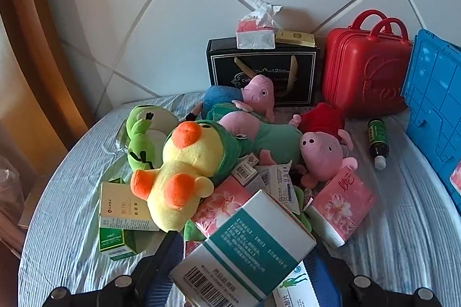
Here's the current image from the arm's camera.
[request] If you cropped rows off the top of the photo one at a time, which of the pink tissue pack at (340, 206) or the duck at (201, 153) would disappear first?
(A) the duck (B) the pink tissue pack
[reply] A
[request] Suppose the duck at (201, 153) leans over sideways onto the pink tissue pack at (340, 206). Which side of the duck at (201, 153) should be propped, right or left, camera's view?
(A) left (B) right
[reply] B
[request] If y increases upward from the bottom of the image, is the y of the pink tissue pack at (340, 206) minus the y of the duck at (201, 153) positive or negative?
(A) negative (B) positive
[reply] A
